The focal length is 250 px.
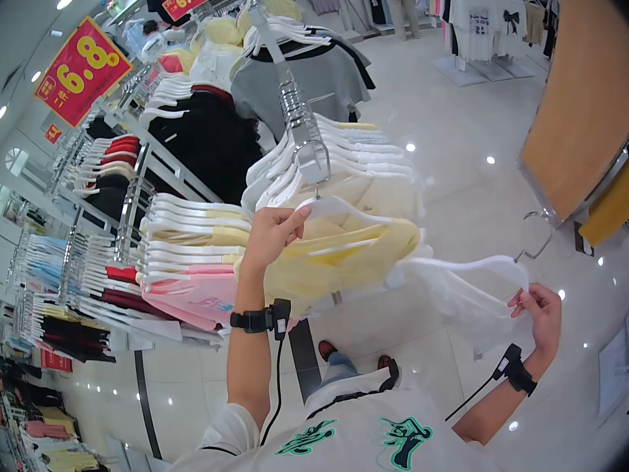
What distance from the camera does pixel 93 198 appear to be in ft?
2.26

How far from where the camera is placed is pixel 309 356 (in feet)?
4.40

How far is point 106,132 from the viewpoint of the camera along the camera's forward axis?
61.20 inches

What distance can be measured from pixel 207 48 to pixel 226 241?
4.593 feet

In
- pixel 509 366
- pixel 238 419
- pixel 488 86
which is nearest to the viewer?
pixel 238 419

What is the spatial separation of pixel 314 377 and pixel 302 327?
311 millimetres

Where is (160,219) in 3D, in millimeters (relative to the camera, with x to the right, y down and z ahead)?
(-397, -42, 562)

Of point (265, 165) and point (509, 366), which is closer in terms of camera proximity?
point (509, 366)

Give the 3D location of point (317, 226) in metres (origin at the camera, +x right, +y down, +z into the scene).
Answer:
(0.007, -0.023, 0.639)

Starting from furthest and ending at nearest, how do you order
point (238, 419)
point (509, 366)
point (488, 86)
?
1. point (488, 86)
2. point (509, 366)
3. point (238, 419)

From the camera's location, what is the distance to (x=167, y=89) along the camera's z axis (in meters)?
0.65

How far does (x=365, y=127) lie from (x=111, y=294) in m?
0.91

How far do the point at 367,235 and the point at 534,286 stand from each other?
0.33 metres

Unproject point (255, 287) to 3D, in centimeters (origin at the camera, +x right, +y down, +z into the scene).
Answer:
(-9.1, 7.9, 37.8)

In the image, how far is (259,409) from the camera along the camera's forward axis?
1.151 ft

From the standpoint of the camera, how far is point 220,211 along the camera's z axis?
0.65 metres

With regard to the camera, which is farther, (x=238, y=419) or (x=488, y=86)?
(x=488, y=86)

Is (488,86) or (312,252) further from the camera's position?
(488,86)

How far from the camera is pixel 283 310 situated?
1.328ft

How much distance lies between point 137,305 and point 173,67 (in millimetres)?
1698

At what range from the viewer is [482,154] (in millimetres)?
2522

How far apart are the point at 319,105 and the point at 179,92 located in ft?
1.60

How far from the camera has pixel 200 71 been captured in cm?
123.1
